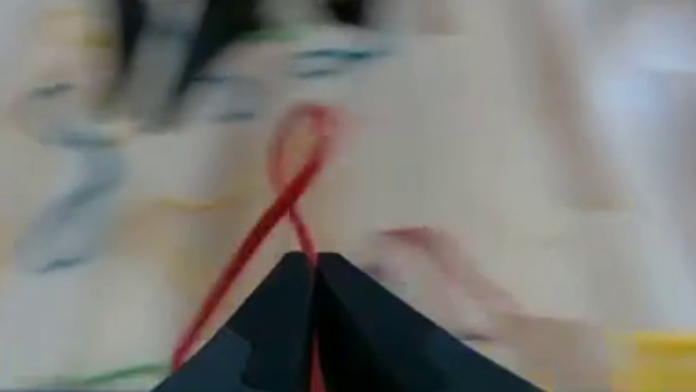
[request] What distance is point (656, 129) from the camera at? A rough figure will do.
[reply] 431 mm
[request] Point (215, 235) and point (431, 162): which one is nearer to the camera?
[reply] point (215, 235)
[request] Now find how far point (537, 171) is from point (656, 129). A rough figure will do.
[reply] 102 mm
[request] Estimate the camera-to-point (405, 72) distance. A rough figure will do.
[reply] 429 mm
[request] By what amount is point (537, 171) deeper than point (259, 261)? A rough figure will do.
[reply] 71 mm
